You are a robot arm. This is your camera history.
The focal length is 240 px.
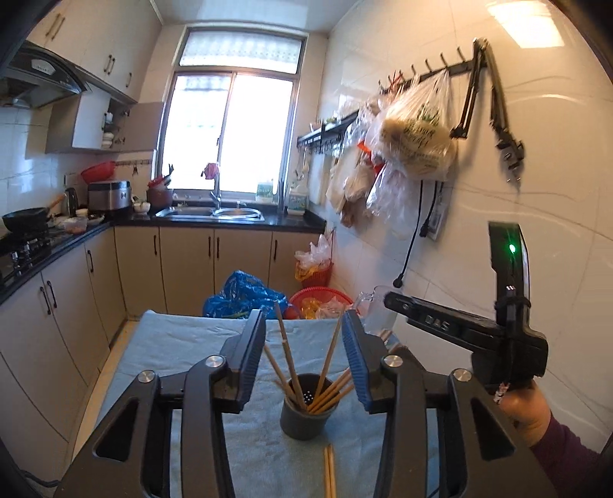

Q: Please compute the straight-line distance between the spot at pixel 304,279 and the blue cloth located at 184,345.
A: 95 centimeters
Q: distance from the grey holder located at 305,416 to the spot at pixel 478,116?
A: 78 centimeters
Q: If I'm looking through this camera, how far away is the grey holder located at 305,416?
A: 27 centimeters
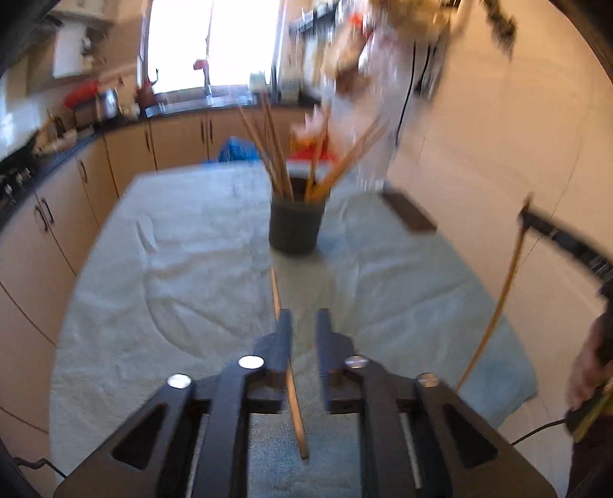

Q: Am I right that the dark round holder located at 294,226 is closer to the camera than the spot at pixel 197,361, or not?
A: no
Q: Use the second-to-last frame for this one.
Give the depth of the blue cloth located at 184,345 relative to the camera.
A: 46 centimeters
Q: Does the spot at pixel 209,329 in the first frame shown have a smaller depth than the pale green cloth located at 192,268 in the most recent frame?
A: no
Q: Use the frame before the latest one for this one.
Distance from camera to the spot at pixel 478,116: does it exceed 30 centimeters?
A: yes
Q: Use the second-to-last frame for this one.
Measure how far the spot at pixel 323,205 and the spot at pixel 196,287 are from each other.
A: 101 centimeters
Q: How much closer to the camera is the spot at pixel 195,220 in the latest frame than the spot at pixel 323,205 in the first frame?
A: 119 centimeters
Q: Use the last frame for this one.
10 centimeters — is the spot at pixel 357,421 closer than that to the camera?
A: no
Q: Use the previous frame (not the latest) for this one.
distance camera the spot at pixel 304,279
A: 136 centimeters
